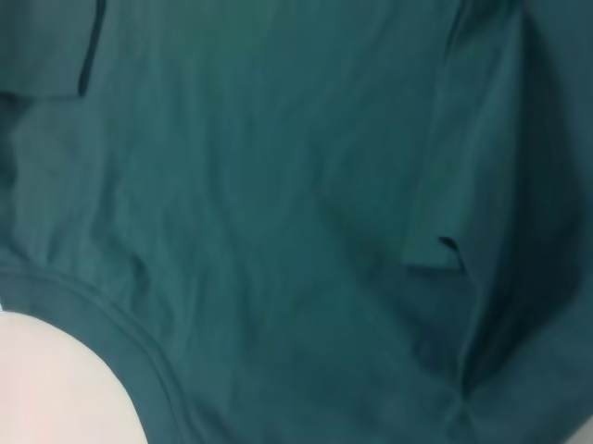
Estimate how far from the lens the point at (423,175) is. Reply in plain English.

Looks like 8.7 inches.

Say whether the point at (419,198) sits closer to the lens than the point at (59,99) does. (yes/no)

yes

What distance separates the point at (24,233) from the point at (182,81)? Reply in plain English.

It comes to 5.5 inches.

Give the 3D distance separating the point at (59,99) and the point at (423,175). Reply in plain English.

I get 9.8 inches.

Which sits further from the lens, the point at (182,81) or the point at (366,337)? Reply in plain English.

The point at (182,81) is the more distant one.

